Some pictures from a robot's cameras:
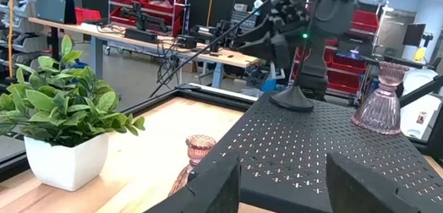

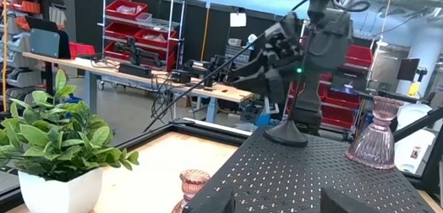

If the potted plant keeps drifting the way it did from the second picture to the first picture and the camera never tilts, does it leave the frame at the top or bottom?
top
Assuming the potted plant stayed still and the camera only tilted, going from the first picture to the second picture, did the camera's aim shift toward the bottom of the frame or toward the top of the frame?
toward the top of the frame
